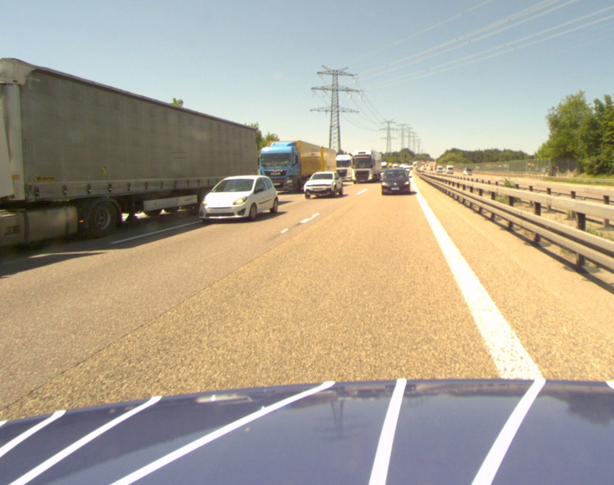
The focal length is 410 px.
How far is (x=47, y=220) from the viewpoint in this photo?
10.6 meters

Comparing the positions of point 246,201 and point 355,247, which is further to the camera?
point 246,201

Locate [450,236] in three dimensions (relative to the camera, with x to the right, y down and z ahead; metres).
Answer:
(3.49, -0.11, 9.46)

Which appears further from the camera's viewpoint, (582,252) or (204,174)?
(204,174)

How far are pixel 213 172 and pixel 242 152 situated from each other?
3.18 meters

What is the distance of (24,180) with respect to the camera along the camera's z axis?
9840 mm

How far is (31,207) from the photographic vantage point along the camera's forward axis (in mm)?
10096

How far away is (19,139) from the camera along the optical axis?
9645 mm

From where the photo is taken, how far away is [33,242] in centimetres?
1025

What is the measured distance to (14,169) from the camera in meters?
9.63

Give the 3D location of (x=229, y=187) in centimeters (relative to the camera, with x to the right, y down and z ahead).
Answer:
(-257, -205, 1567)

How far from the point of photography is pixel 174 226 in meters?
14.8

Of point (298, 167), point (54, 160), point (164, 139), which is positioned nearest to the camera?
point (54, 160)

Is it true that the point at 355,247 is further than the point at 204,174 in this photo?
No

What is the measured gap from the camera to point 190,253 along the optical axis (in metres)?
9.68

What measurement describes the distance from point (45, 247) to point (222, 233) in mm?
3986

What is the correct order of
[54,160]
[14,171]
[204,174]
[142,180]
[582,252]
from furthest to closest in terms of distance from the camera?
[204,174]
[142,180]
[54,160]
[14,171]
[582,252]

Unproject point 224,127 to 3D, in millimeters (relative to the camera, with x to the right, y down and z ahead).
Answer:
(-3348, -5067, 18530)

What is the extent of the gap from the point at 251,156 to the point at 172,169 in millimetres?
7195

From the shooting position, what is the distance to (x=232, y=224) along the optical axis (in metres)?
14.5

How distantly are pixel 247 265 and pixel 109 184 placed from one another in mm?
5966

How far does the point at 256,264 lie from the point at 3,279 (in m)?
4.10

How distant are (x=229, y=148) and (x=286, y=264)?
485 inches
